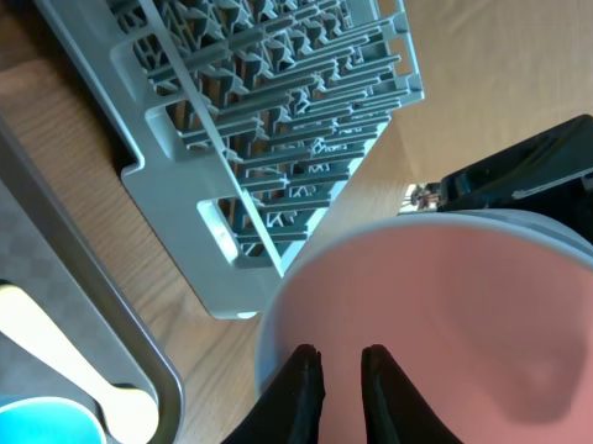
**Question:** how far do the fingers have to go forward to get to the black tray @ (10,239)
**Answer:** Looks like 13.7 centimeters.

**Question:** How far laterally do the gripper fingers have to travel to be aligned with the black tray?
**Answer:** Best guess: 19.4 centimeters to the left.

